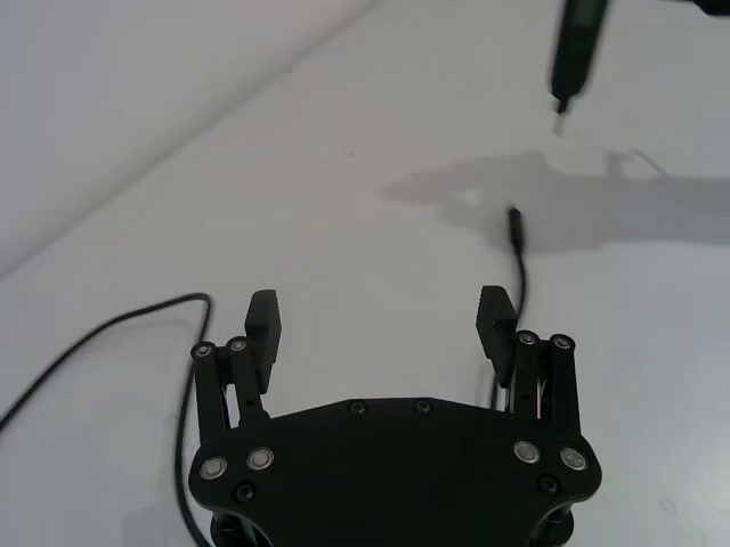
depth at pixel <129, 37>	0.411 m
measured depth of pixel <225, 145>	0.507 m
pixel <64, 115> z-depth	0.385 m
